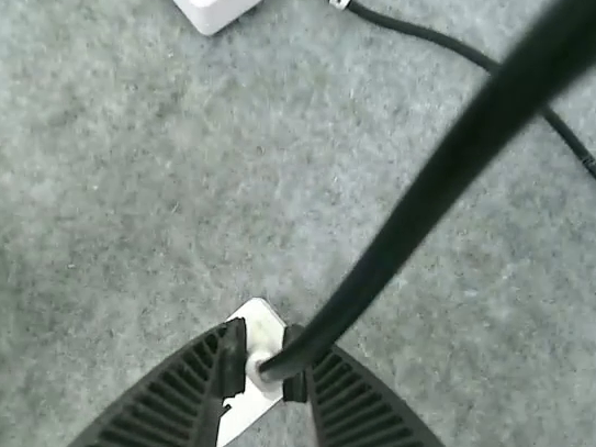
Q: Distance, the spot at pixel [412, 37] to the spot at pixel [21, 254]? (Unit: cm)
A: 16.7 cm
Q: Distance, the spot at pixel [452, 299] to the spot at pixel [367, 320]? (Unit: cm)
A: 3.5 cm
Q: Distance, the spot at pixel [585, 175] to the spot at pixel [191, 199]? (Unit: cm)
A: 15.8 cm
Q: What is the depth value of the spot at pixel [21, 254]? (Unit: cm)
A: 17.3 cm
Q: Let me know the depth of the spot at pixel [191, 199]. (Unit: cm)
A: 18.2 cm
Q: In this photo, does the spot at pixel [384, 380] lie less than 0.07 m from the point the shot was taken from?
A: No
